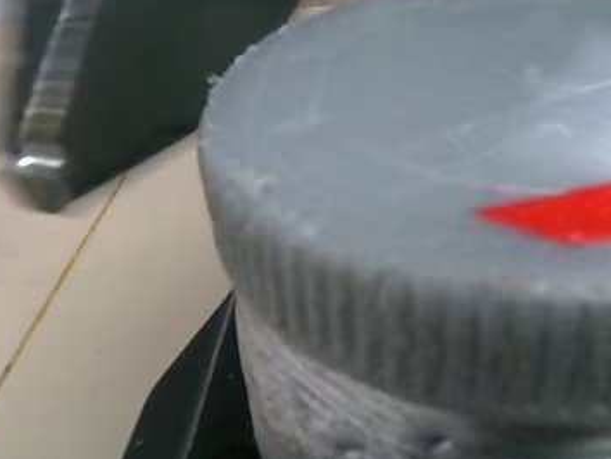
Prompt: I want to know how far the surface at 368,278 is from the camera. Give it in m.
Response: Around 0.051 m

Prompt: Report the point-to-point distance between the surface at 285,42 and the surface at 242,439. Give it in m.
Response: Around 0.037 m

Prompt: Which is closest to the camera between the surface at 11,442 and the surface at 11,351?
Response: The surface at 11,442

